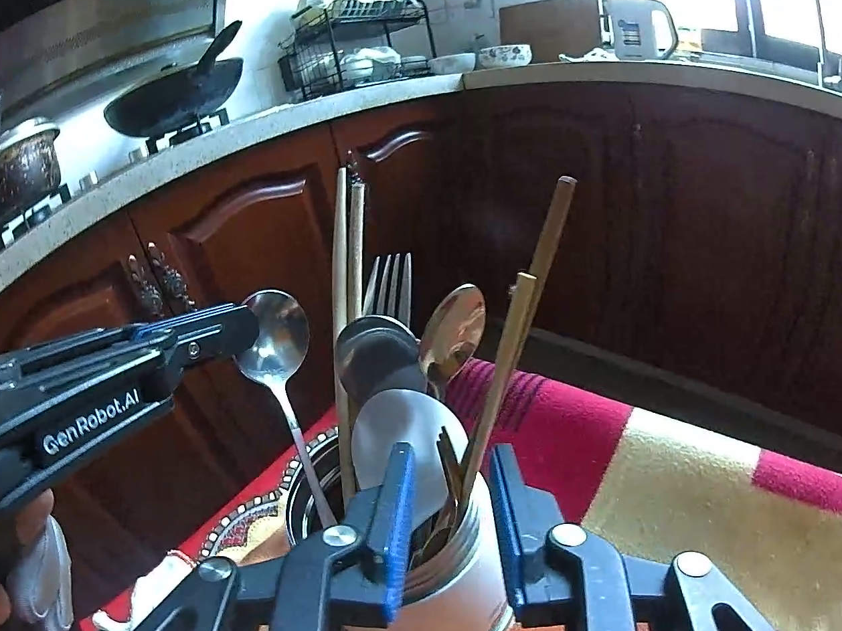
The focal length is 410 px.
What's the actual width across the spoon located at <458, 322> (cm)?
2.3 cm
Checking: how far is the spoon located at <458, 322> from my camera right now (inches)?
About 6.4 in.
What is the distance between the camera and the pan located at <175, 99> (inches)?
It's 21.7 in away.
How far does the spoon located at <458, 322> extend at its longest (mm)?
41 mm or so.
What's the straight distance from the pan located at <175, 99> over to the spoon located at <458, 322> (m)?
About 0.803 m apart.
